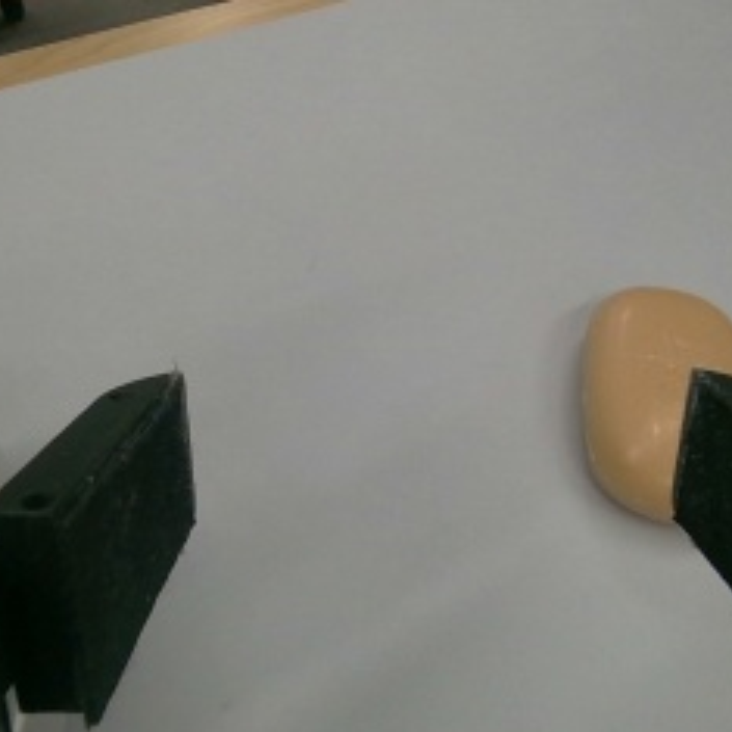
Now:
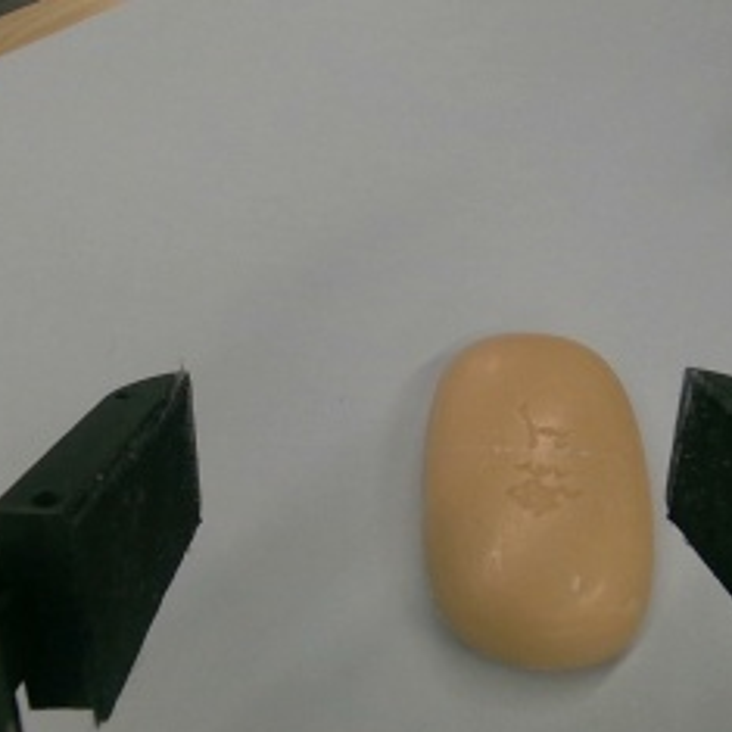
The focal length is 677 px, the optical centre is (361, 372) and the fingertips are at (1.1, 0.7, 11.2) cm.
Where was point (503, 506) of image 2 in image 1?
[656, 403]
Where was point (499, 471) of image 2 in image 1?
[652, 375]
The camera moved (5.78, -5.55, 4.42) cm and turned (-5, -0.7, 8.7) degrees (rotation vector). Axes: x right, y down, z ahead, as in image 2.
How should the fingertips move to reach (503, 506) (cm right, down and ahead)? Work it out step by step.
Match in image 1: (656, 403)
Lens distortion: small
Without the rotation = (656, 403) rotated by (5, 0.7, -8.7) degrees = (663, 298)
Parallax in y = 298 - 506 = -208 px
Pixels from centre = 298 - 372 = -74 px
Depth = (focal length × move down - pixels from centre × move ahead) / parallax = (677 × (-5.55) - (-74) × 4.42) / (-208) = (-3757.35 - (-327.08)) / (-208) = -3430.27 / (-208) = 16.5 cm
Right of the camera = (x - centre x) × depth / focal length = (503 - 361) × 16.5 / 677 = 3.5 cm
Down from the camera = (y - centre y) × depth / focal length = (506 - 372) × 16.5 / 677 = 3.3 cm
Offset = (right, down, depth) - fingertips = (3.5, 3.3, 16.5) - (1.1, 0.7, 11.2) = (2.4, 2.6, 5.3) cm
If I closed now, would that point be between the fingertips? no
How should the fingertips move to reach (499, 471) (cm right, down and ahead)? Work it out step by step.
Match in image 1: (652, 375)
Lens distortion: small
Without the rotation = (652, 375) rotated by (5, 0.7, -8.7) degrees = (656, 271)
Parallax in y = 271 - 471 = -200 px
Pixels from centre = 271 - 372 = -101 px
Depth = (focal length × move down - pixels from centre × move ahead) / parallax = (677 × (-5.55) - (-101) × 4.42) / (-200) = (-3757.35 - (-446.42)) / (-200) = -3310.93 / (-200) = 16.6 cm
Right of the camera = (x - centre x) × depth / focal length = (499 - 361) × 16.6 / 677 = 3.4 cm
Down from the camera = (y - centre y) × depth / focal length = (471 - 372) × 16.6 / 677 = 2.4 cm
Offset = (right, down, depth) - fingertips = (3.4, 2.4, 16.6) - (1.1, 0.7, 11.2) = (2.3, 1.7, 5.4) cm
If I closed now, would that point be between the fingertips? no
